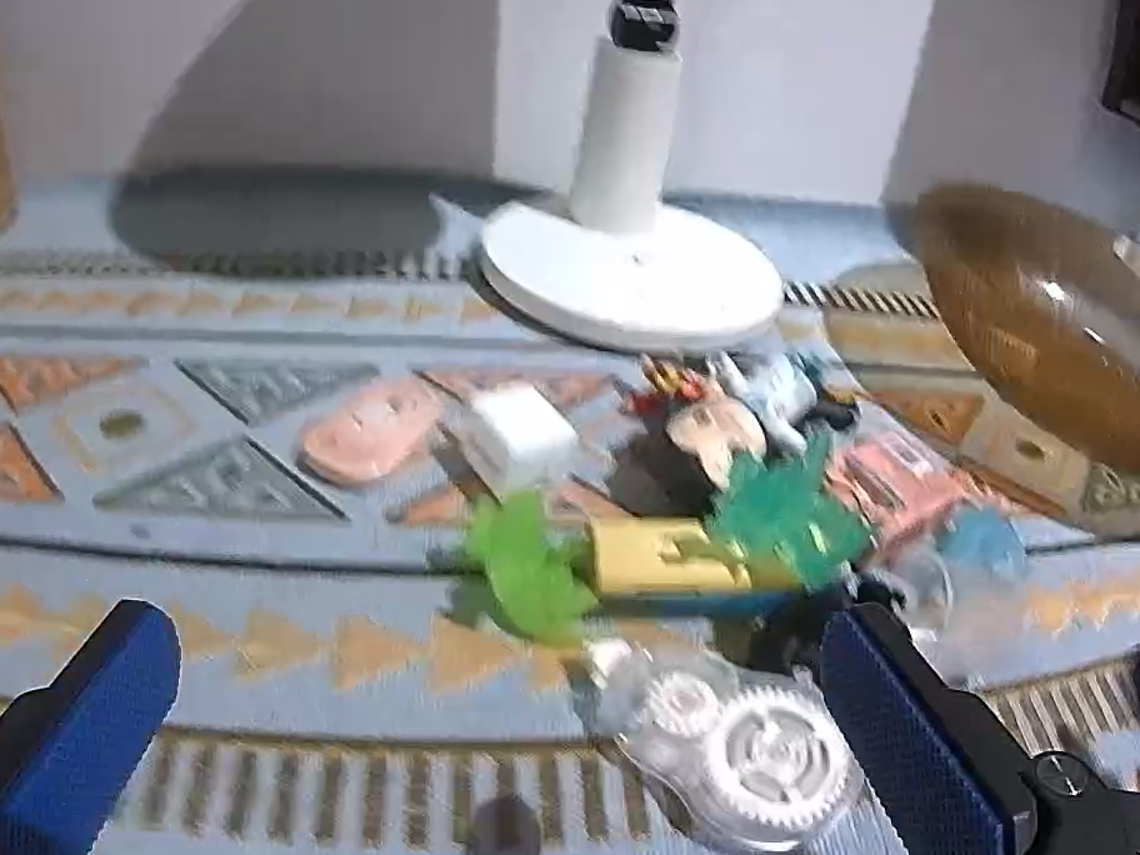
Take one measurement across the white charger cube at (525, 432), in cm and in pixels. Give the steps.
Real span ≈ 3.6 cm
Edges: (463, 453), (566, 419)
Span in pixels = √((566 - 463)² + (453 - 419)²) = 108 px
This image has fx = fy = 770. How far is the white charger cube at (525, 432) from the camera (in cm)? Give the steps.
Distance from the camera = focal length · real span / span in pixels = 770 · 3.6 / 108 = 25.7 cm
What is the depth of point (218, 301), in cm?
34.4
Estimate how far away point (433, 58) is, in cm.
42.4
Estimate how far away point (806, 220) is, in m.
0.48
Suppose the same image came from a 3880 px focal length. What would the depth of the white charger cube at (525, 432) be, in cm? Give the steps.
Distance from the camera = focal length · real span / span in pixels = 3880 · 3.6 / 108 = 129.3 cm
